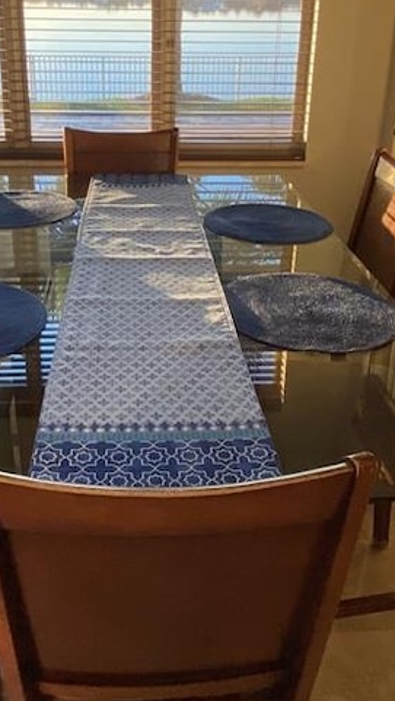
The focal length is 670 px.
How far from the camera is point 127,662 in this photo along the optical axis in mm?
902

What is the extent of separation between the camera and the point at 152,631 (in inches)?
34.2

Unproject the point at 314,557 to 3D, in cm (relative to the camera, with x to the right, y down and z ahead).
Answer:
(13, 22, 81)

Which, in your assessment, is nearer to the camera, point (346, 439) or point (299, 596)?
point (299, 596)

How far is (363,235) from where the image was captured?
2032 millimetres

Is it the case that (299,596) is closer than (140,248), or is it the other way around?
(299,596)

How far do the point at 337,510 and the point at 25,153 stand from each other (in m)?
2.38

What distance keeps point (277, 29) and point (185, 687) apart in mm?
2452

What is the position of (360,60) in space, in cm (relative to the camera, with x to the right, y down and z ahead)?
(67, -120, 265)

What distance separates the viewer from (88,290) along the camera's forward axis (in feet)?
4.73

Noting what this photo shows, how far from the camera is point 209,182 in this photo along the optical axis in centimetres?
224

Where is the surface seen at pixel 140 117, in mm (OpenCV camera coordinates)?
(-244, -1005, 2742)

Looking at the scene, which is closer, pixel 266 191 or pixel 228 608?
pixel 228 608

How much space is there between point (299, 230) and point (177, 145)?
0.79m

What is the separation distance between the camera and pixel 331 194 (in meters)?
2.92

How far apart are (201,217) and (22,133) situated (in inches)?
48.2

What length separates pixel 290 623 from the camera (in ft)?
2.96

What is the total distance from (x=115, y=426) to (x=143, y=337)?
268 mm

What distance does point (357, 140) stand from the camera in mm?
2806

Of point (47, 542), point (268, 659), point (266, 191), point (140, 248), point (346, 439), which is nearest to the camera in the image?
point (47, 542)

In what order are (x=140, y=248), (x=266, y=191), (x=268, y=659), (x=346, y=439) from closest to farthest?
(x=268, y=659)
(x=346, y=439)
(x=140, y=248)
(x=266, y=191)

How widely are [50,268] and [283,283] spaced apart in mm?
554

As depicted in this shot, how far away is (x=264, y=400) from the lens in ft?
3.99
